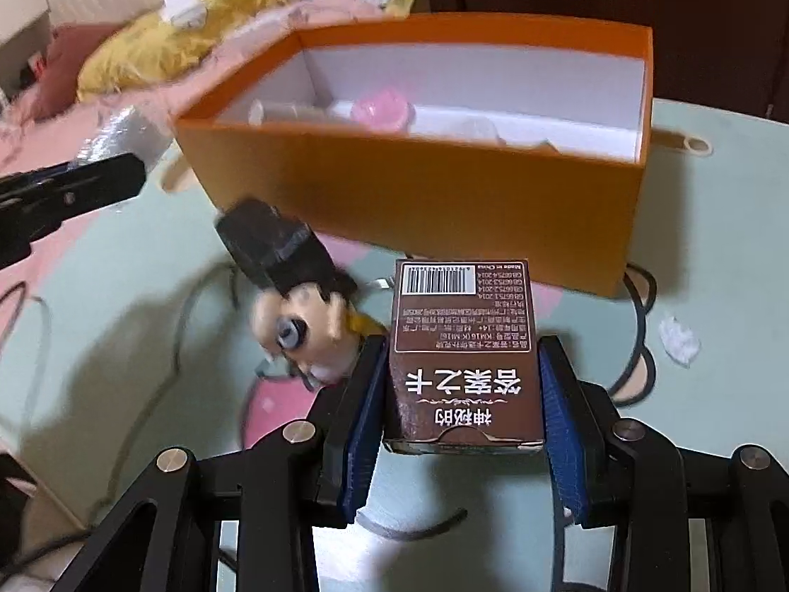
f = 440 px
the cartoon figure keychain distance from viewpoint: 0.141 m.
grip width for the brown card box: 0.038 m.
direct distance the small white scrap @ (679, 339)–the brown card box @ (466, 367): 0.096 m.
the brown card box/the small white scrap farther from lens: The small white scrap.
